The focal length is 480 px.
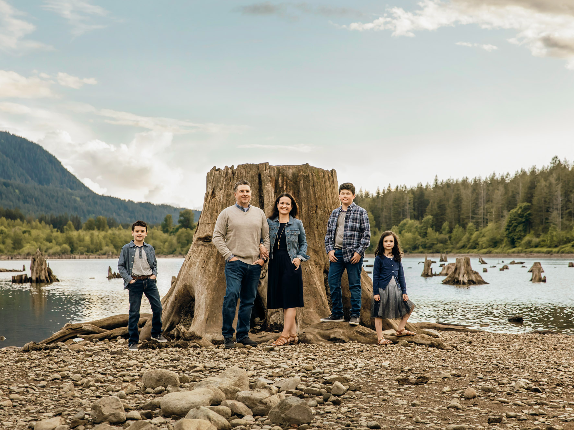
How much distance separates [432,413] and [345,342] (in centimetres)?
348

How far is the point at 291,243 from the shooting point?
7.62 meters

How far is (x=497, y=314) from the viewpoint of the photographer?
62.1 feet

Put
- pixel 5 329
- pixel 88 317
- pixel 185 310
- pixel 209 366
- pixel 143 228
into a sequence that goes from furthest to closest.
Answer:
1. pixel 88 317
2. pixel 5 329
3. pixel 185 310
4. pixel 143 228
5. pixel 209 366

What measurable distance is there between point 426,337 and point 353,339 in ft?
4.68

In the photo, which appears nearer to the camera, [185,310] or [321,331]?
[321,331]

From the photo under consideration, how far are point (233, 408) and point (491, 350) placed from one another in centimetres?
599

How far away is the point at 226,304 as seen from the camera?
7319 mm

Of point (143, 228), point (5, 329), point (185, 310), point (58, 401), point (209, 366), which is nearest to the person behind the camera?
point (58, 401)

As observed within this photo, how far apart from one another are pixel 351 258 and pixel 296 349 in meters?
1.80

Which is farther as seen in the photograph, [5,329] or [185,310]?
[5,329]

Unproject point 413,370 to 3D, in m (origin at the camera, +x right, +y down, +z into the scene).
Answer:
(1.59, 1.96, 6.01)

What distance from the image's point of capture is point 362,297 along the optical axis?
9358 mm

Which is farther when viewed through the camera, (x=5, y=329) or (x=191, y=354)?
(x=5, y=329)

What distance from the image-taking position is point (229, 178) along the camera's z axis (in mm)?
9431

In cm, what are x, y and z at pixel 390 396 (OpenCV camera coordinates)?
(108, 189, 498)

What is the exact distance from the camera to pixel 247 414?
4.33 metres

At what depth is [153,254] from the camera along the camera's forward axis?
807 cm

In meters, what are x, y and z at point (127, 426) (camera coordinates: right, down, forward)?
(-1.37, 1.83, 4.13)

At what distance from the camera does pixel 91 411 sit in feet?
14.0

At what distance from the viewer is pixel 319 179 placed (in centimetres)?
958

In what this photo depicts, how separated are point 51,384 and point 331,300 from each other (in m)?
5.00

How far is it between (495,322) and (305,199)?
10.5m
